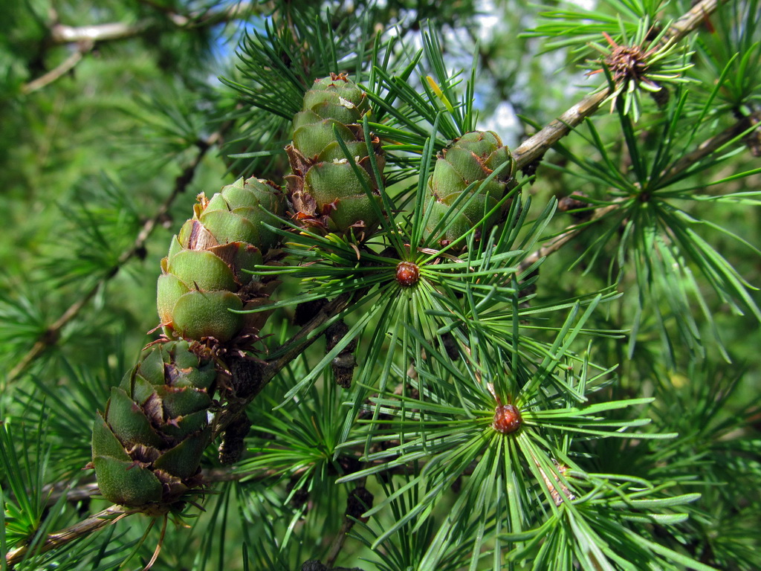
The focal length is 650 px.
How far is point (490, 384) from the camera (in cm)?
11.2
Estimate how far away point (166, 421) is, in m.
0.101
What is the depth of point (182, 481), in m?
0.102
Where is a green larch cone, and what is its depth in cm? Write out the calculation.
Pixel: (156, 428)
Endpoints: (124, 504), (191, 343)
Span in the image = sqrt((191 - 124)**2 + (504 - 343)**2) = 174 px
Physical span ~ 2.7 cm
Depth = focal length * physical span / span in the image = 650 * 2.7 / 174 = 10.1 cm
